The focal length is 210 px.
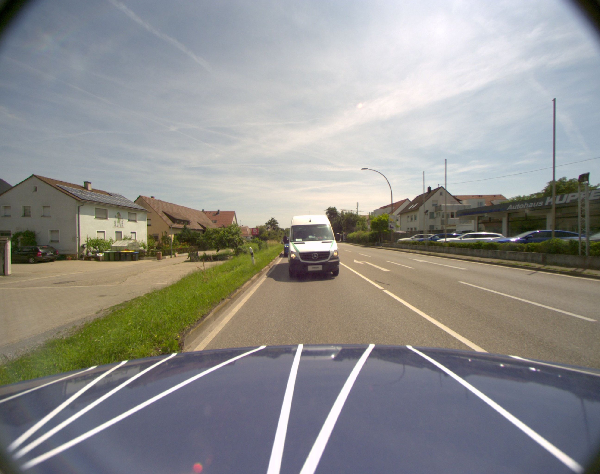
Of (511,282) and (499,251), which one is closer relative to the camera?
(511,282)

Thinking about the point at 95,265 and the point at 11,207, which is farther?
the point at 11,207

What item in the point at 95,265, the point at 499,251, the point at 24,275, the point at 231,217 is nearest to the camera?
the point at 499,251

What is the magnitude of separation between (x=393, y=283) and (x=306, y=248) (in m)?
3.23

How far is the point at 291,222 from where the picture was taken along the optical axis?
941cm

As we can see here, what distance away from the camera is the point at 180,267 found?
1710 centimetres

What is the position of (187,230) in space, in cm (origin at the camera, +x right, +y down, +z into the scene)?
(-2121, -164, 3937)

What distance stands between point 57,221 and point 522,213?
49.6 metres

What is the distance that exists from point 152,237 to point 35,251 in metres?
19.0

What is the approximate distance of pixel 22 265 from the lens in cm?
1966

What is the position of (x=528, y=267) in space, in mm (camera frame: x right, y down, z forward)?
(9161, 1123, 8479)

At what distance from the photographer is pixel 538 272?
26.1ft

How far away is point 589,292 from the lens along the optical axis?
5.54 m

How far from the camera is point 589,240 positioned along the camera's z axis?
961 centimetres

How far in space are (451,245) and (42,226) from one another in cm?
4002

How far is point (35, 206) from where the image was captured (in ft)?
75.7

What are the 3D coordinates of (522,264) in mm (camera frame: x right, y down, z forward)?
(10208, 1179, 9726)

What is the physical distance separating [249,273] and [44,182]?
30504 millimetres

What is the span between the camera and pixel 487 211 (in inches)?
894

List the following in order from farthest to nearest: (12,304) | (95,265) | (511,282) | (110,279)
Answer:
(95,265) → (110,279) → (12,304) → (511,282)

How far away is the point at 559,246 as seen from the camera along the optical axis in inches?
338

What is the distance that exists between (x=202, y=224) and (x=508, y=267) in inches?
2209

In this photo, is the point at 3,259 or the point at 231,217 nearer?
the point at 3,259
